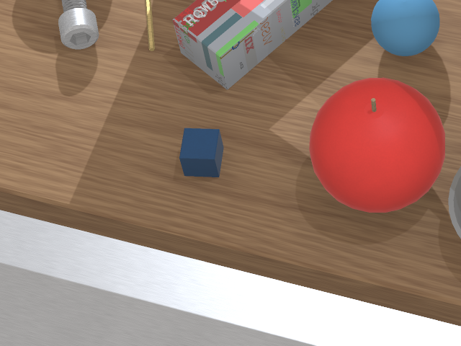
Prompt: What distance is the block at [202, 152] from the camera at? Spell it out.
Response: ninety-six centimetres

Prompt: What's the spatial distance between the ball at [405, 25] and the block at [202, 152]? Spell it out.
Response: fifteen centimetres

Prompt: From this vantage point, how far off is pixel [356, 218]? Spell it out.
Response: ninety-five centimetres

Prompt: Where along the depth axis is pixel [246, 68], counting from the camera? Spell it out.
Response: one hundred one centimetres

Prompt: Camera-to-ball at [405, 25] range? Spell it out.
Response: ninety-seven centimetres

Prompt: Compute the norm of the vector from pixel [418, 17] to pixel [246, 68]. Spell it out.
Response: eleven centimetres

Prompt: How far back from the lens is pixel [418, 17]? Spell it out.
Response: ninety-seven centimetres

